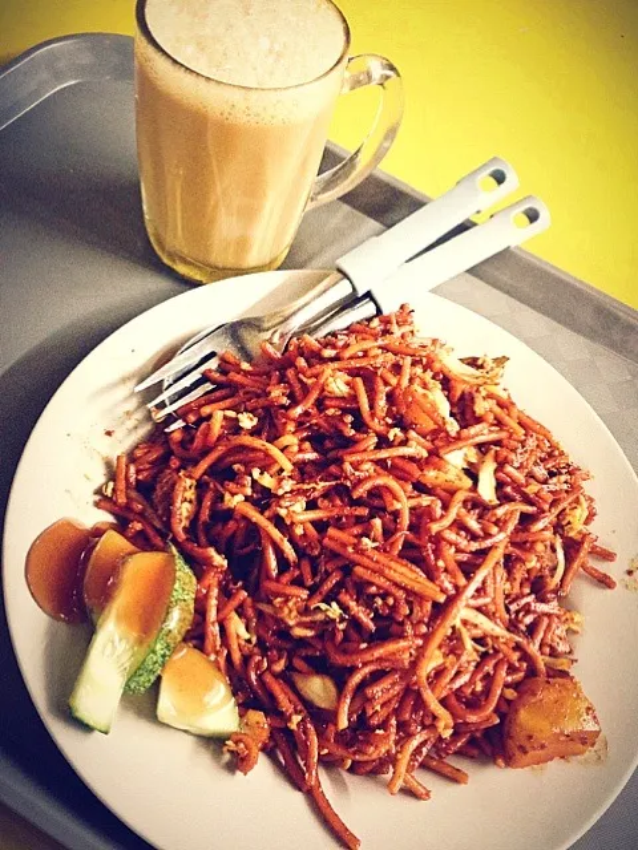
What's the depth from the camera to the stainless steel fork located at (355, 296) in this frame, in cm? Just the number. 50.4
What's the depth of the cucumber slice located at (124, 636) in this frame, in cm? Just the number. 41.0
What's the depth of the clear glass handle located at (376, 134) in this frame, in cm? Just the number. 54.5
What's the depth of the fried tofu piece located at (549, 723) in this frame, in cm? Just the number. 42.7
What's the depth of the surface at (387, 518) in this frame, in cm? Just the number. 45.4
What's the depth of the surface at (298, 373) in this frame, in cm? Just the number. 47.9
